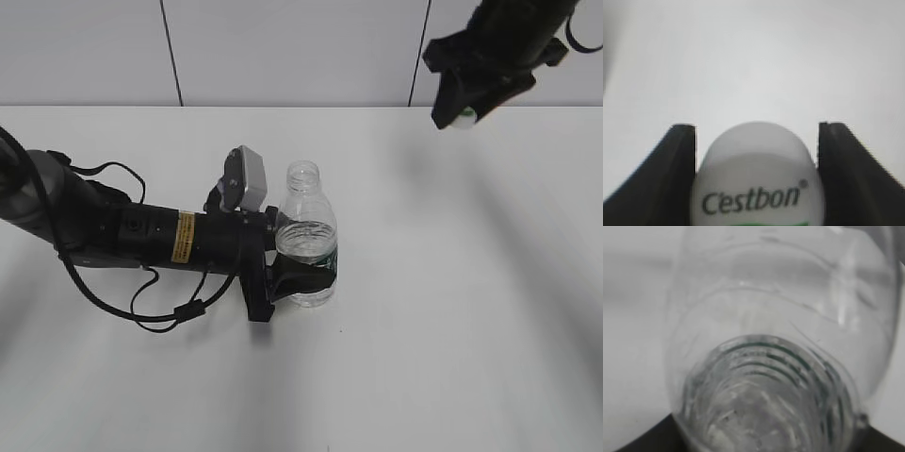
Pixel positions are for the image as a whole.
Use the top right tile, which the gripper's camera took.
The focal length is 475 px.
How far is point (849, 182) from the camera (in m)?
0.089
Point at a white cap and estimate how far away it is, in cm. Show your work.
Position in the image: (758, 211)
Opposite edges: (691, 198), (823, 198)
Size in the image = 823 - 691 = 132 px
True size: about 2.9 cm
Distance = focal length * true size / size in the image = 475 * 2.9 / 132 = 10.4 cm
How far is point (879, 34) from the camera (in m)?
0.276
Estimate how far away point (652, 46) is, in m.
0.299
